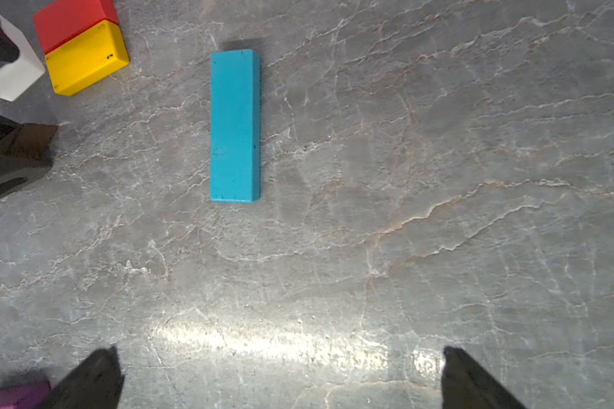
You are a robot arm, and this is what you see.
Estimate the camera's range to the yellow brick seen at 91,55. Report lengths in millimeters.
~257 millimeters
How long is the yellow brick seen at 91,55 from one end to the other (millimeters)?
~61 millimeters
